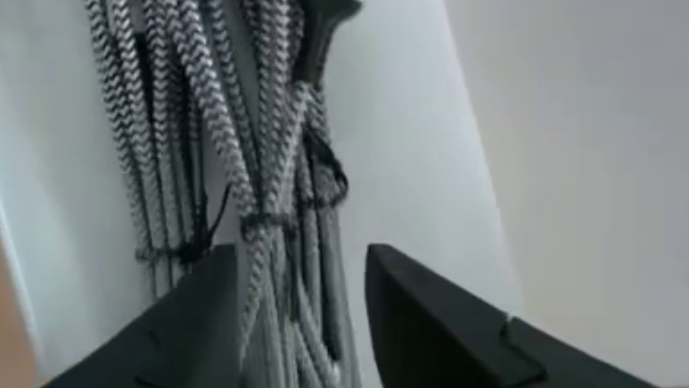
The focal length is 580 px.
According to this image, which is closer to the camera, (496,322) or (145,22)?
(496,322)

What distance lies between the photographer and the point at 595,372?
67mm

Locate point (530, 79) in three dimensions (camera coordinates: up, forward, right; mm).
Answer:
(32, 168, 50)

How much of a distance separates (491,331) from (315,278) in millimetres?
51

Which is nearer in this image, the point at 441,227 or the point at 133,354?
the point at 133,354

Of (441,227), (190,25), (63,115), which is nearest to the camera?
(190,25)

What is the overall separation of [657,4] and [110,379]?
5.43 inches

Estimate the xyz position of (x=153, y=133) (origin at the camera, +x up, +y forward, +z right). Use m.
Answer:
(0.013, 0.116, -0.040)

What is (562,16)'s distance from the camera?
156mm

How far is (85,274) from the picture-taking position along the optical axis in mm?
131

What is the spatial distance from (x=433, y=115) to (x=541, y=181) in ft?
0.116

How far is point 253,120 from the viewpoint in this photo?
0.114 m

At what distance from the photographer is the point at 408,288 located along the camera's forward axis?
87 mm

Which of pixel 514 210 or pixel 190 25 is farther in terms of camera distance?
pixel 514 210

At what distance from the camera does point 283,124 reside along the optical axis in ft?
0.362

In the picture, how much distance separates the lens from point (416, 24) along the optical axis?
0.580 feet

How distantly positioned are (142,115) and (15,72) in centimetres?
3.9

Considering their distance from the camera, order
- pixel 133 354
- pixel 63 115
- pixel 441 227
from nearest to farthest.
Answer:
1. pixel 133 354
2. pixel 63 115
3. pixel 441 227

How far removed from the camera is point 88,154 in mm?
132

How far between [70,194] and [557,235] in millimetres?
133

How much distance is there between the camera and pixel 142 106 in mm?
114

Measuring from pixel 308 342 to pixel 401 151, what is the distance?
7.5 cm

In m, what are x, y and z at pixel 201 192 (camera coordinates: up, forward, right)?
(0.000, 0.120, -0.030)
